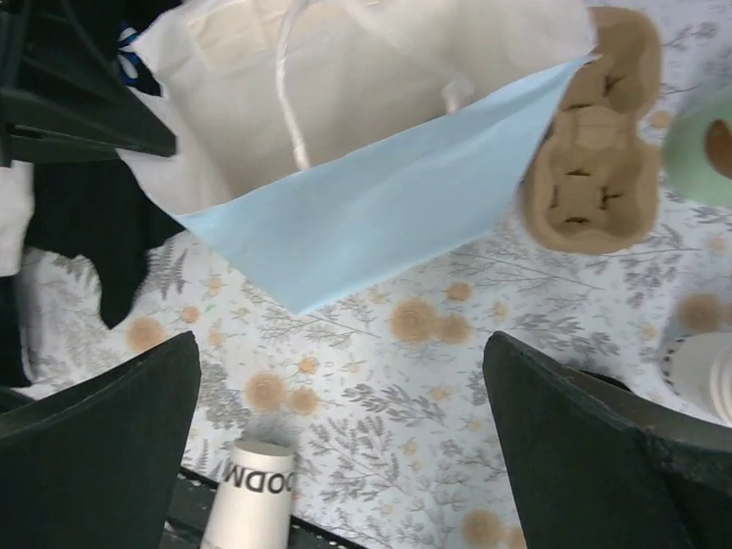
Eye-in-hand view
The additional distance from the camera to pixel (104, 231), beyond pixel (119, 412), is 41.2 centimetres.
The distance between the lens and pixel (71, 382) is 53.1 centimetres.
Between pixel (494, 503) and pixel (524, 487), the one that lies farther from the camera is pixel (494, 503).
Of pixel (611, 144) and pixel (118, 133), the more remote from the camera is pixel (611, 144).
